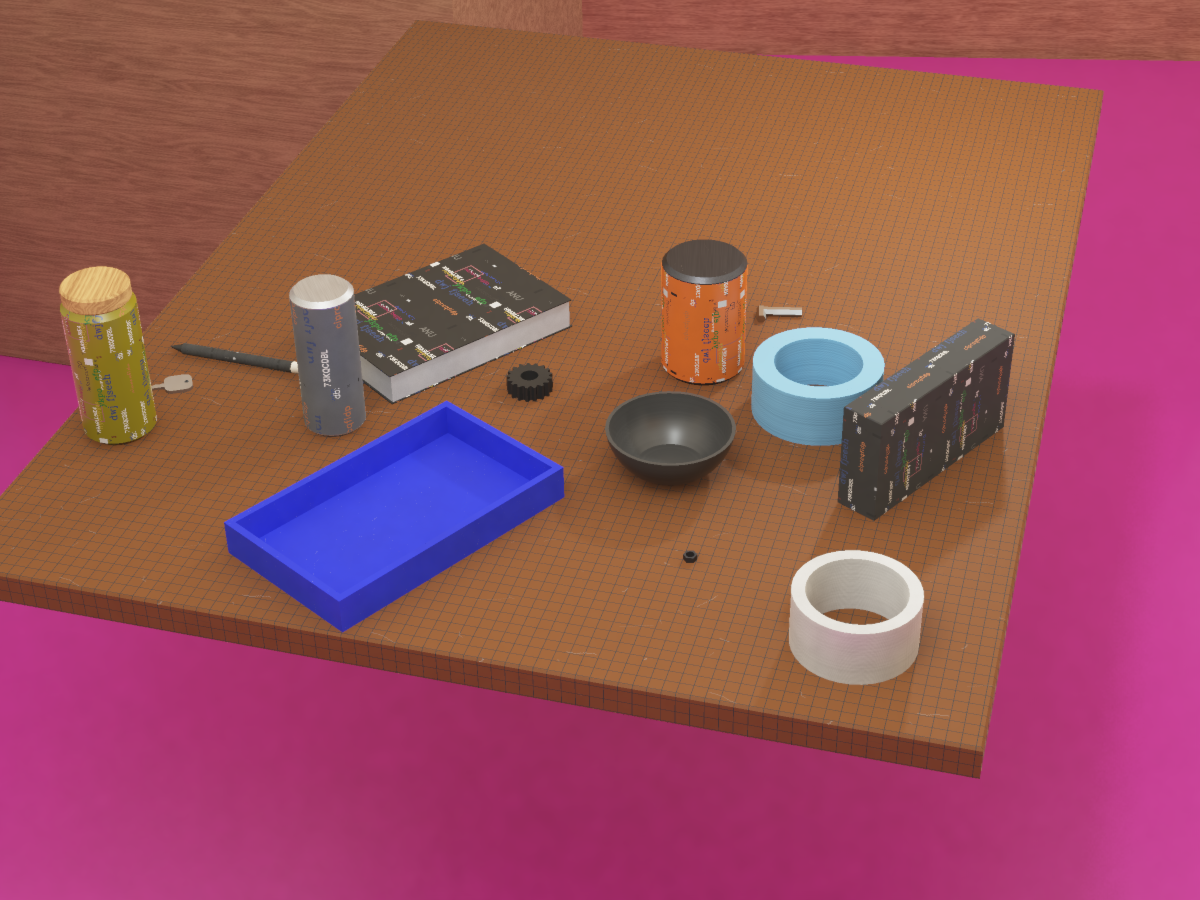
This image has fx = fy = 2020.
How far off is the point at <599, 868> from whoever took this picture in m? 2.17
What's the distance from my viewpoint to the box at <924, 418> in m? 1.61
Compute the depth of the tray at <393, 513> in camera coordinates. I need it in m. 1.63
When you look at this photo, can you tell me which of the two, the hex key at <777, 312> or the point at <278, 840>, is positioned farther away from the camera that took it? point at <278, 840>
The point at <1133, 253>: less than 2 m from camera? Answer yes or no. No
Along the viewing direction, how far away is the point at <721, 450> in m? 1.63
What distance is the point at <819, 376> from the camera at in m? 1.78
Out of the point at <1094, 365> and the point at <446, 467>, which one is the farther away? point at <1094, 365>
